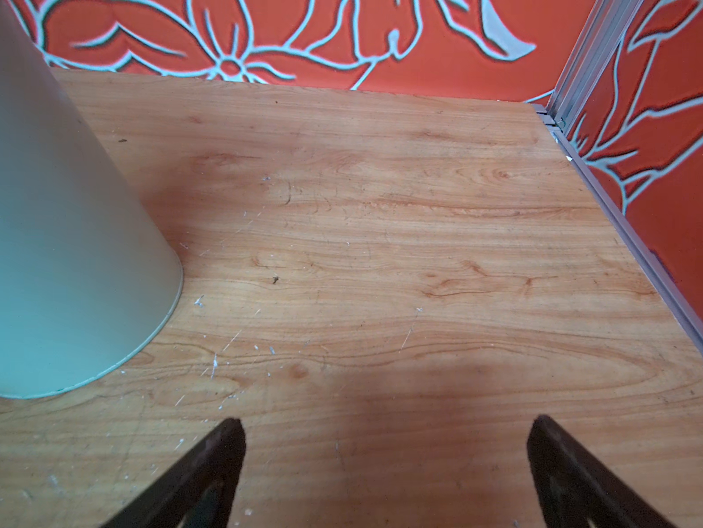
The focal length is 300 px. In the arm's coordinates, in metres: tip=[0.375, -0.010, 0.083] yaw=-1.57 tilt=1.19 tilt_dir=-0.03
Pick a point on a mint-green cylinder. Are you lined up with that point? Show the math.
Mint-green cylinder: at (75, 267)
Going straight down, the gripper lands at: (378, 472)
Offset right in the picture: about -0.133 m
Offset up in the picture: about 0.057 m
Picture right, in the arm's axes = (cos(yaw), sin(yaw)) = (cos(-1.57), sin(-1.57)) = (0.001, -1.000)
Picture up, in the arm's axes = (-sin(yaw), cos(yaw)) = (1.000, 0.001)
Move = offset right * picture right + offset up * picture up = -0.133 * (0.001, -1.000) + 0.057 * (1.000, 0.001) = (0.057, 0.133) m
Goal = tip + move = (0.375, -0.010) + (0.057, 0.133) = (0.432, 0.123) m
Distance to move = sqrt(0.057^2 + 0.133^2) = 0.145 m
Lined up (within 0.02 m)? 0.145 >= 0.02, so no
